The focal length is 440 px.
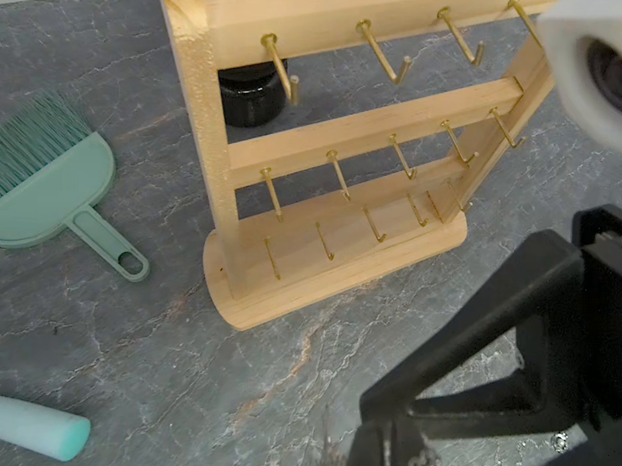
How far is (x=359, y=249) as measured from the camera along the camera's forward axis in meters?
0.378

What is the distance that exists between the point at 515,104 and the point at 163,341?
12.69 inches

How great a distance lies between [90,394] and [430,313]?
281 millimetres

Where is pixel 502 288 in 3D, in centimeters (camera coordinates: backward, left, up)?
(-12.1, -5.6, -1.5)

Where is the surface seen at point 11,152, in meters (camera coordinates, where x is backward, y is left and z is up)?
(-0.430, 0.261, 0.069)

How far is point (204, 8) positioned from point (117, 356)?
301mm

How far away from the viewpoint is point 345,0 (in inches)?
6.62

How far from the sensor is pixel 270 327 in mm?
391

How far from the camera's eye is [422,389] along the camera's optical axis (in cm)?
13.2

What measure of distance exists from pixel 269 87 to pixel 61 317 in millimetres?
252

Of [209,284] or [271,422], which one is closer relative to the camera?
[271,422]

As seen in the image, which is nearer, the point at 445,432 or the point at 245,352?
the point at 445,432

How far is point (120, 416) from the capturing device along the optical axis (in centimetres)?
36.0

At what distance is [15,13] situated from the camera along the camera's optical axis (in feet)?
1.647

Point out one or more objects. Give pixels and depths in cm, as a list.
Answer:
- light wooden jewelry display stand [353, 18]: 17.3 cm
- green hand brush [36, 194]: 41.6 cm

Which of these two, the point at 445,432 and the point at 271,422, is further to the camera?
the point at 271,422

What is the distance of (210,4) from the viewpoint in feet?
0.519

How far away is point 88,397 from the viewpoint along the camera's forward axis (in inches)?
14.32
